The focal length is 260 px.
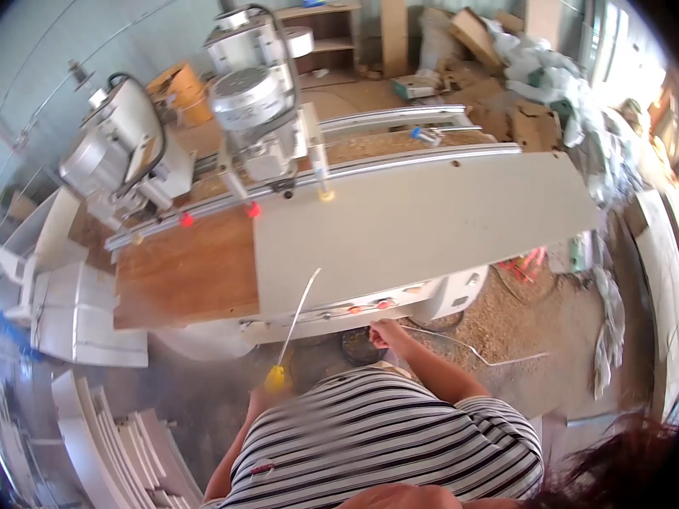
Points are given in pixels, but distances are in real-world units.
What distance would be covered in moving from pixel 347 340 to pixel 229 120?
116.7 centimetres

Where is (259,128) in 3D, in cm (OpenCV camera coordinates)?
(-14.7, -23.8, 43.1)

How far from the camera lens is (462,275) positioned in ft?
2.467

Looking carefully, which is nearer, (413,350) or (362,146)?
(413,350)

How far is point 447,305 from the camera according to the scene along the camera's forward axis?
0.859m

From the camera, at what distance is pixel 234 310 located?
683mm

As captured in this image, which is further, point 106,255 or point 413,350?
point 106,255

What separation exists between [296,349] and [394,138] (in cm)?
108.5

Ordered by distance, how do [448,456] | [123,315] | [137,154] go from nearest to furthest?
[448,456], [137,154], [123,315]

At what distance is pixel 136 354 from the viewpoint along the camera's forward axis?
4.101 ft

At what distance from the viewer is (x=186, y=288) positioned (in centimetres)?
71.4

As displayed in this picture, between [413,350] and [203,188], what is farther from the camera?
[203,188]

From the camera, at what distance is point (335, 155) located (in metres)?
0.833

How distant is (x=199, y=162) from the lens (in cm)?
87.5

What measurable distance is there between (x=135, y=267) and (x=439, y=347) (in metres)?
1.482

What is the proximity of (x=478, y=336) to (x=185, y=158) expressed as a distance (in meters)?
1.651

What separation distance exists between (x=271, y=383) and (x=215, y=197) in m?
0.536

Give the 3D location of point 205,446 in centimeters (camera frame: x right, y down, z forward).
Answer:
(-77.4, 115.7, 108.4)

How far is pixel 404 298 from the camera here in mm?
791

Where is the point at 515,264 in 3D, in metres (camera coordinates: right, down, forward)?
(1.101, 0.060, 1.355)

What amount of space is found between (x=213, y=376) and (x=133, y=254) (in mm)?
905

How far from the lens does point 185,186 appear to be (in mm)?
792

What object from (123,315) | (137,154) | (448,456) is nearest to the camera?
(448,456)
